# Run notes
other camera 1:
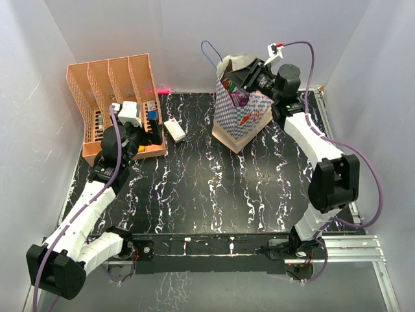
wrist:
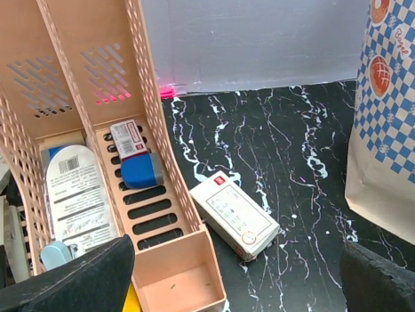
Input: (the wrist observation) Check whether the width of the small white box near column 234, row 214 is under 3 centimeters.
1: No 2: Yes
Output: 1: No
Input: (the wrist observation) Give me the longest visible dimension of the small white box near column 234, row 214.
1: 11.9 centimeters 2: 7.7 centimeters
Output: 1: 11.9 centimeters
